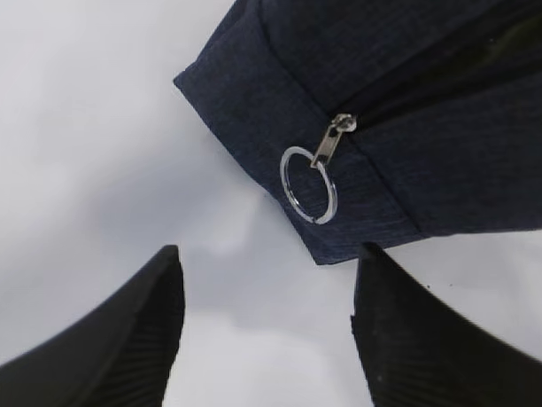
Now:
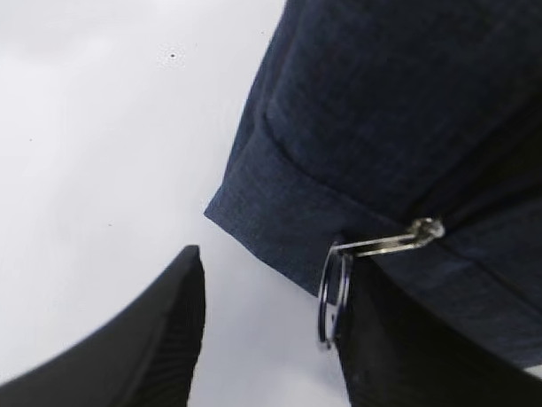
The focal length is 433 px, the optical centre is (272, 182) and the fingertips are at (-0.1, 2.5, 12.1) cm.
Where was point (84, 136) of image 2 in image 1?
out of view
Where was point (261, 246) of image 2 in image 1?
[218, 116]
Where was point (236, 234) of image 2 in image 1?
[198, 103]
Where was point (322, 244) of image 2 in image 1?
[266, 122]
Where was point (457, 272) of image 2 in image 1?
[353, 164]
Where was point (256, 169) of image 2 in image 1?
[238, 43]
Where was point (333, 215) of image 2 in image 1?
[283, 96]
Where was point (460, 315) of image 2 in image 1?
[347, 199]
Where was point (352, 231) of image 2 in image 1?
[292, 115]
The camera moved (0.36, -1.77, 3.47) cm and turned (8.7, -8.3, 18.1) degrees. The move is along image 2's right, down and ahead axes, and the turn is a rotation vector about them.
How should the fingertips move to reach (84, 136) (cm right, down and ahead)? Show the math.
In image 1: out of view, so can't triangulate
Estimated depth ≈ 25.3 cm
Right of the camera = (x - centre x) × depth / focal length = (84 - 272) × 25.3 / 433 = -11.0 cm
Down from the camera = (y - centre y) × depth / focal length = (136 - 182) × 25.3 / 433 = -2.7 cm
Offset = (right, down, depth) - fingertips = (-11.0, -2.7, 25.3) - (-0.1, 2.5, 12.1) = (-10.9, -5.2, 13.2) cm
Between the fingers? no
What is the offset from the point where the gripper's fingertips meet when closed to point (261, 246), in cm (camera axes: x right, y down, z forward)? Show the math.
In image 1: (218, 116)
Lens distortion: small
Corrected for the turn = (218, 116) rotated by (-8.7, 8.3, -18.1) degrees = (273, 191)
Parallax in y = 191 - 246 = -55 px
Pixels from centre = 191 - 182 = 9 px
Depth = (focal length × move down - pixels from centre × move ahead) / parallax = (433 × (-1.77) - 9 × 3.47) / (-55) = (-766.41 - 31.23) / (-55) = -797.64 / (-55) = 14.5 cm
Right of the camera = (x - centre x) × depth / focal length = (261 - 272) × 14.5 / 433 = -0.4 cm
Down from the camera = (y - centre y) × depth / focal length = (246 - 182) × 14.5 / 433 = 2.1 cm
Offset = (right, down, depth) - fingertips = (-0.4, 2.1, 14.5) - (-0.1, 2.5, 12.1) = (-0.3, -0.4, 2.4) cm
Between the fingers? no
